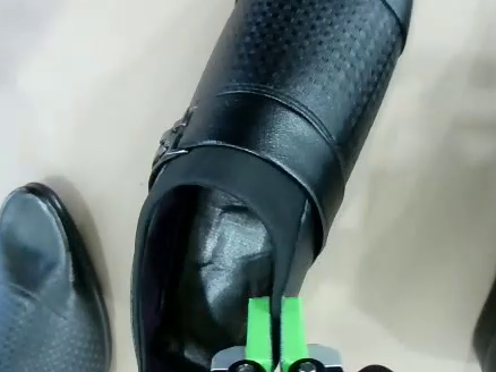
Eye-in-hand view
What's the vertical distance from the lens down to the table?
The camera is at 0.223 m.
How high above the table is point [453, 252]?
Its height is 0.000 m.
